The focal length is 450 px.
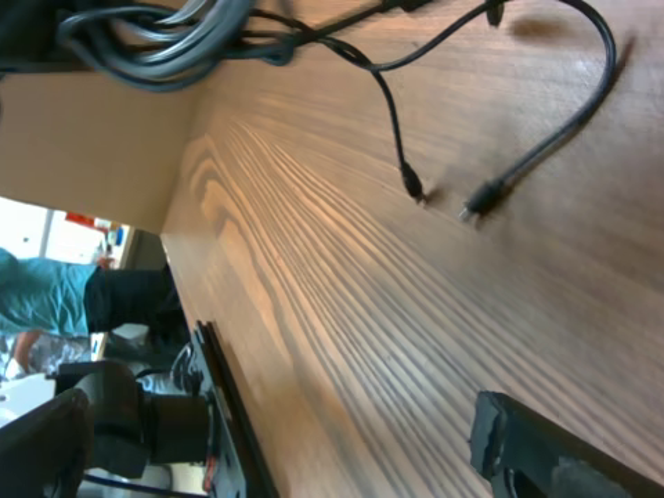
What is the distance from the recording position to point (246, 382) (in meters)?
0.436

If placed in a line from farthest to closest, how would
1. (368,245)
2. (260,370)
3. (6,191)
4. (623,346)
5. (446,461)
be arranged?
(6,191), (260,370), (368,245), (446,461), (623,346)

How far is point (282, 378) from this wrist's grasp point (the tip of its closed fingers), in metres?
0.298

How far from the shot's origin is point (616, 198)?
0.190 metres

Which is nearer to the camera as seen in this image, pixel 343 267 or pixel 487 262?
pixel 487 262

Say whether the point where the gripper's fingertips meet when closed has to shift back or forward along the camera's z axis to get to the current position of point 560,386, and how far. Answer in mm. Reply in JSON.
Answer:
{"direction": "forward", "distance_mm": 100}

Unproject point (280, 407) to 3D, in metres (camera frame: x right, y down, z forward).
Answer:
(-0.045, 0.134, 0.378)

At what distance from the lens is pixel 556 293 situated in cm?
20.3

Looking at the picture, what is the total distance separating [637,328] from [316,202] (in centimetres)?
25.3

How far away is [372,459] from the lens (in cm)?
27.6

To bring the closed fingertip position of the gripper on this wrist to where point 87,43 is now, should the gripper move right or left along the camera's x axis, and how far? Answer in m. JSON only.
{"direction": "left", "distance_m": 0.076}

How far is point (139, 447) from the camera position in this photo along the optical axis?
348mm

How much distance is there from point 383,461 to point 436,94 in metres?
0.225

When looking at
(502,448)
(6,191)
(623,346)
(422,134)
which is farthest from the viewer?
(6,191)

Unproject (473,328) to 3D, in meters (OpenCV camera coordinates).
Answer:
(0.071, 0.040, 0.234)

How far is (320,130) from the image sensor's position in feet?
1.313

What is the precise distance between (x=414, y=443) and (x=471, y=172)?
152 mm

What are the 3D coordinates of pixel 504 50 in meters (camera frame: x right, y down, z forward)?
(0.091, -0.106, 0.248)

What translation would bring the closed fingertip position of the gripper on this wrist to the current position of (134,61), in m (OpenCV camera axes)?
(-0.055, -0.096, 0.046)

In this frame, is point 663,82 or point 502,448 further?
point 663,82

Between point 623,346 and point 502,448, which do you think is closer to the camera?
point 502,448

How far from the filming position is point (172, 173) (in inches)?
32.78

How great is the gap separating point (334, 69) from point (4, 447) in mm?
387

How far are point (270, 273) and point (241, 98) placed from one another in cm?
28.5

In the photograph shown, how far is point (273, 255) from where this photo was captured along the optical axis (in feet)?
1.429

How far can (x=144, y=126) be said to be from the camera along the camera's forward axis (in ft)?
2.539

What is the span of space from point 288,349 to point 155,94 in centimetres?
58.8
